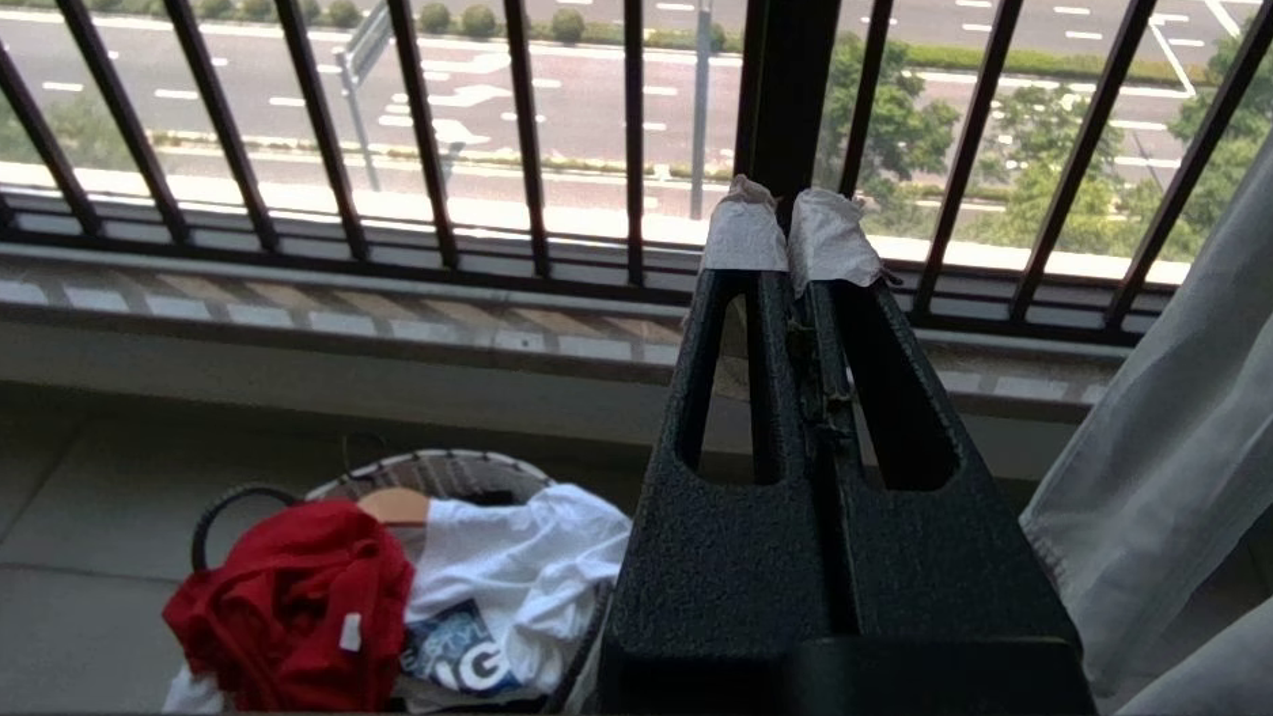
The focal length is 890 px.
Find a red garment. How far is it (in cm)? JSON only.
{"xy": [315, 567], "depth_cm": 80.9}
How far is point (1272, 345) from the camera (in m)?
0.540
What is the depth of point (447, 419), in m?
1.290
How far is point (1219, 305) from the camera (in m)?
0.621
